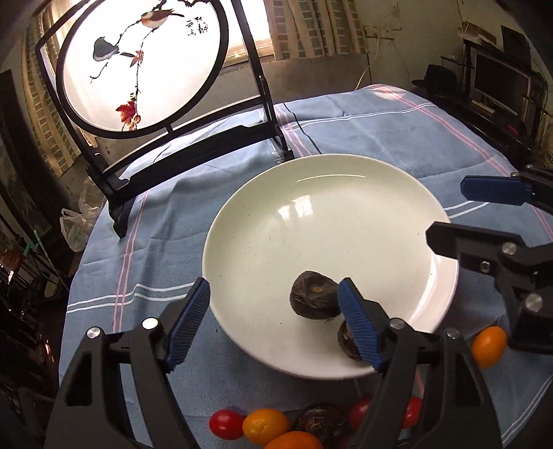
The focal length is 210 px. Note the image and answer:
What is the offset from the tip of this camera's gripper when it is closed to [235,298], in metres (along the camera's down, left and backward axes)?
(0.031, 0.035, -0.054)

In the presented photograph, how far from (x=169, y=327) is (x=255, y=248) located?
161 mm

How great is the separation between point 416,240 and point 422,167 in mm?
155

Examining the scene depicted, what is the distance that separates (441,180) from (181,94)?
0.419 meters

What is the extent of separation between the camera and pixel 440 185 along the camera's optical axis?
231 mm

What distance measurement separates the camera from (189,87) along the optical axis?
0.862 feet

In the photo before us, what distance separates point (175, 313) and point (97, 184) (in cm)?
37.1

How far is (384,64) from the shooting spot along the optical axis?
75.7 centimetres

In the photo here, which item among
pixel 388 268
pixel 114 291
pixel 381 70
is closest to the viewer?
pixel 388 268

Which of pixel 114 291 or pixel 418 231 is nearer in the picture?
pixel 418 231

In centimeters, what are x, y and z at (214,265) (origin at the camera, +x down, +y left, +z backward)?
(3.7, 5.8, -20.2)

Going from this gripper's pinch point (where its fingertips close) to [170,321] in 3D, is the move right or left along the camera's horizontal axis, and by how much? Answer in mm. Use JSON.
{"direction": "left", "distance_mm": 43}

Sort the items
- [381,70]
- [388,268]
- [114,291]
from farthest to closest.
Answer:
[381,70] > [114,291] > [388,268]

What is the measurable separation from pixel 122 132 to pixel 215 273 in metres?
0.287

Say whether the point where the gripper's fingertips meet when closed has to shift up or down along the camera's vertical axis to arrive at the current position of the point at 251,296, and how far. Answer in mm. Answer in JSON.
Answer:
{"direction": "down", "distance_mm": 30}

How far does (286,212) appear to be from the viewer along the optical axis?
10.05 inches

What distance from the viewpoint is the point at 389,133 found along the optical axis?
1.100 ft

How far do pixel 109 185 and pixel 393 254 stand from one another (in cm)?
47.3

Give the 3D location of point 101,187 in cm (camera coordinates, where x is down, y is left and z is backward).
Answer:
(-7.5, 32.3, -29.6)

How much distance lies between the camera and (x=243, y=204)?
25.2 centimetres

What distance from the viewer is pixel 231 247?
8.86 inches

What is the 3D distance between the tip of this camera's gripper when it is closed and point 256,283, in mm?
77

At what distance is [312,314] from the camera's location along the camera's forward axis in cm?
14.9

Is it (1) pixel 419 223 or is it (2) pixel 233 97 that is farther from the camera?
(2) pixel 233 97

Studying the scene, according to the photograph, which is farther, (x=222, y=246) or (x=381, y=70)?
(x=381, y=70)

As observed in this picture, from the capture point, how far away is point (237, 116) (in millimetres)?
500

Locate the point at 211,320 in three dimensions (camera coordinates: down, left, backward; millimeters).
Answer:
(93, 63, -192)
